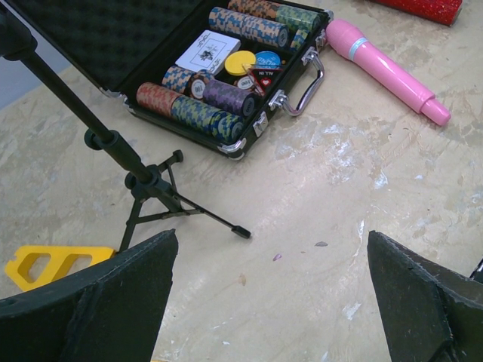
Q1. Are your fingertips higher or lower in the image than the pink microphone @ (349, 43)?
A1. Lower.

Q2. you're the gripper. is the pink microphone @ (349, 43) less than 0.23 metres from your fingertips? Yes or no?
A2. No.

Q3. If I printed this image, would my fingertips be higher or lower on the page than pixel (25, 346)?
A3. Higher.

